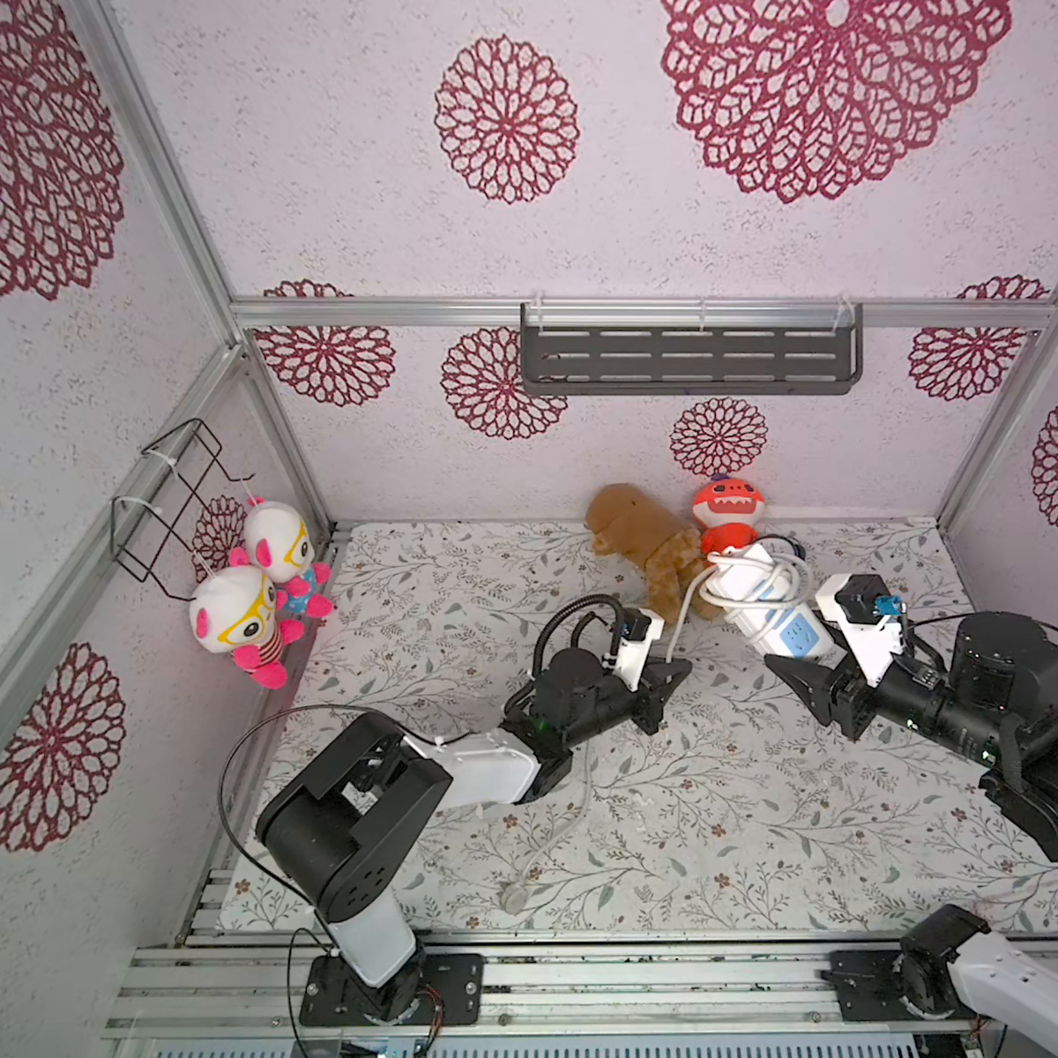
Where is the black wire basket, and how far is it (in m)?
(184, 463), 0.820 m
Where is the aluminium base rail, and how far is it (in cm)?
(769, 994), 76.7 cm
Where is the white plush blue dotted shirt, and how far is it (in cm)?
(279, 547), 96.0 cm
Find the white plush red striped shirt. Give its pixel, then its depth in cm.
(234, 611), 86.0 cm
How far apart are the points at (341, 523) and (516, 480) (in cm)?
36.2
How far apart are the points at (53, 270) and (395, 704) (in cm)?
64.4
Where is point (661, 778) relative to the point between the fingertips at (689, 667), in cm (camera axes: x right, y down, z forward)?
-2.9, 16.5, 7.4
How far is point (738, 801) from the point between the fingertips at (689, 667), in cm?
21.3
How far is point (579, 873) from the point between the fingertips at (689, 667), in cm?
29.9
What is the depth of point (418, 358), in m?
1.020
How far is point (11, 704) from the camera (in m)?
0.588
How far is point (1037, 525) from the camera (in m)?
1.026
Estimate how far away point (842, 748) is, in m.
0.953
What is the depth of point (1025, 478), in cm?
105.9
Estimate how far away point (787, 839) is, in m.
0.874
